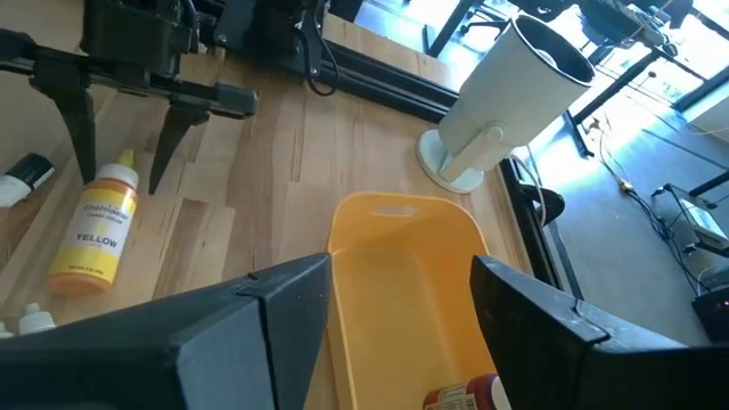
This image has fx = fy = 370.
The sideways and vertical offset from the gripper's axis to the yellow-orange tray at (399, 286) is 0.6 in right and 5.7 in down.
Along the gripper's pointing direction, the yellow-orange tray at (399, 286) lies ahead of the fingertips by 8.5 in.
